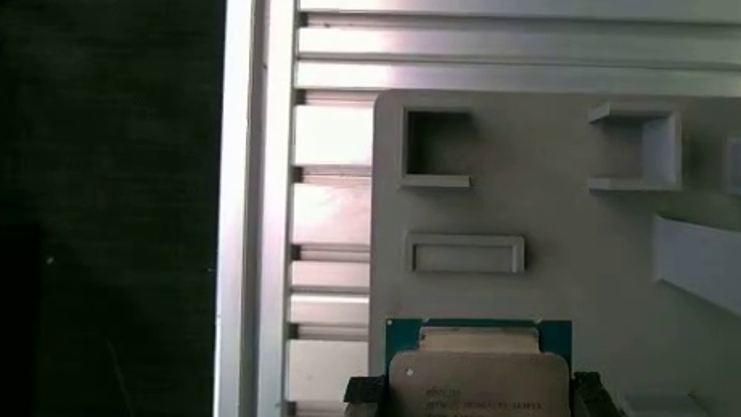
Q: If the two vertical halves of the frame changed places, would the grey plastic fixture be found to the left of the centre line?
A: Yes.
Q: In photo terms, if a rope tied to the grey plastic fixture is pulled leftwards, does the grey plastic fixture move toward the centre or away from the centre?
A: Toward the centre.
